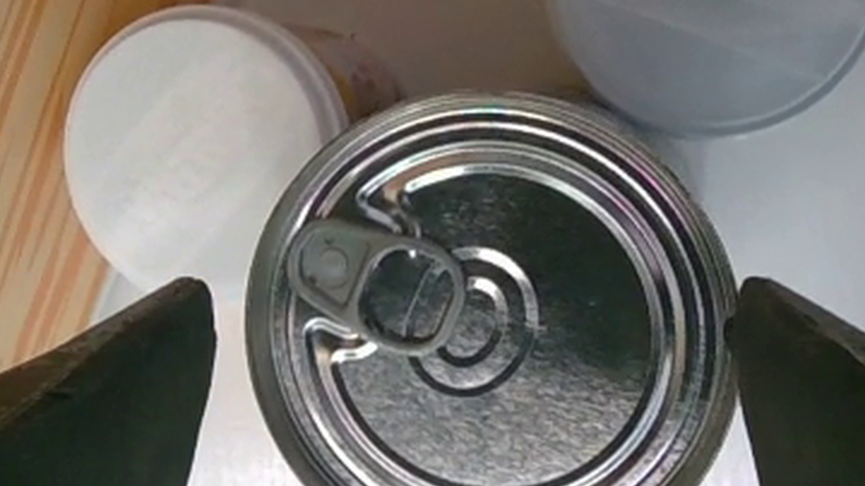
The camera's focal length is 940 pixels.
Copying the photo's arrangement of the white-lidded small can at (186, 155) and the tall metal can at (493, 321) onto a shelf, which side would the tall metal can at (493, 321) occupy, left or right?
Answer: right
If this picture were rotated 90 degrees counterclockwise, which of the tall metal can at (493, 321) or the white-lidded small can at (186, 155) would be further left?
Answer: the white-lidded small can
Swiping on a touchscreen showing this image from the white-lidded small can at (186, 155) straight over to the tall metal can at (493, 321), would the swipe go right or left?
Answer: right
